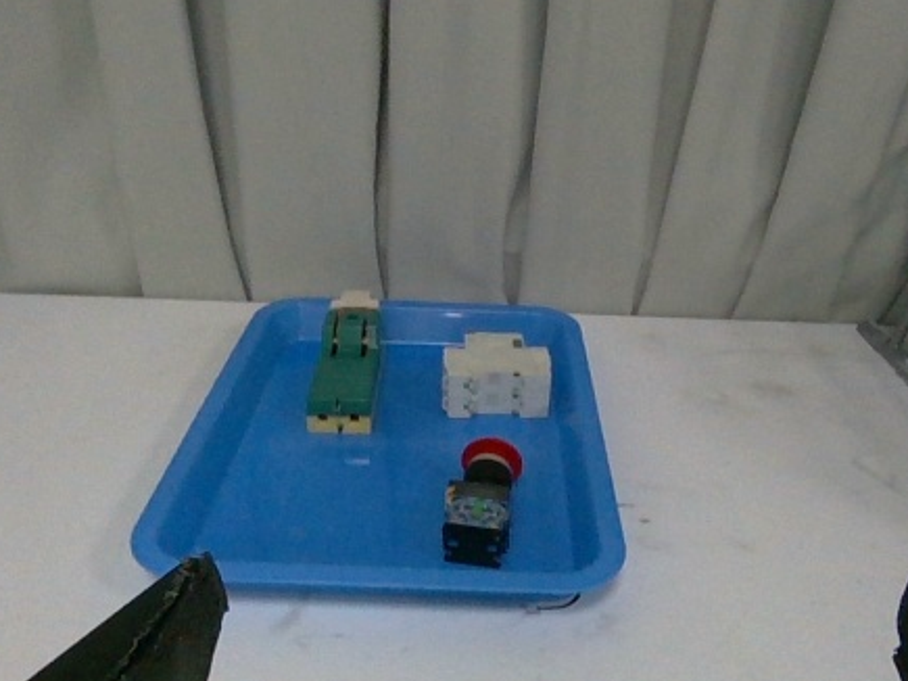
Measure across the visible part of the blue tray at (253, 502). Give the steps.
Real span ≈ 26.2 cm
Edges: (186, 437), (607, 461)
Span in the image = √((607 − 186)² + (461 − 437)²) = 422 px
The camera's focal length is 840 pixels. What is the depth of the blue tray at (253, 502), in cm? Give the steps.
Depth = focal length × real span / span in the image = 840 × 26.2 / 422 = 52.2 cm
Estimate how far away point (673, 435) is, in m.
0.598
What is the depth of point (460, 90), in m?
0.632
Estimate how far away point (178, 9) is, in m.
0.603
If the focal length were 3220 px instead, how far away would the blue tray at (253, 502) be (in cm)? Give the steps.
Depth = focal length × real span / span in the image = 3220 × 26.2 / 422 = 199.9 cm
